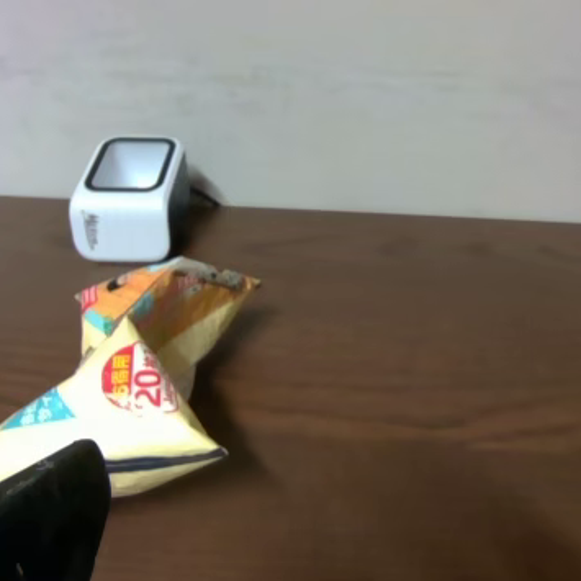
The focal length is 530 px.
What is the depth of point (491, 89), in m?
0.537
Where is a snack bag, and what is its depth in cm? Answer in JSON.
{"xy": [182, 297], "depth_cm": 31.0}
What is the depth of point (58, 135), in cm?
57.9
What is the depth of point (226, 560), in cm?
24.9
